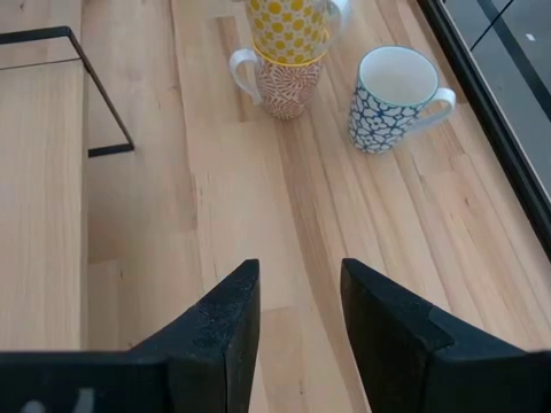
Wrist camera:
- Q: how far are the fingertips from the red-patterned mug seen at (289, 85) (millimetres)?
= 357
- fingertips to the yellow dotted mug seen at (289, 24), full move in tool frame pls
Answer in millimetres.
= 7 right, then 97 up, then 299 forward
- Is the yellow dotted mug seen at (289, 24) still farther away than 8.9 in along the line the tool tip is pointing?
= yes
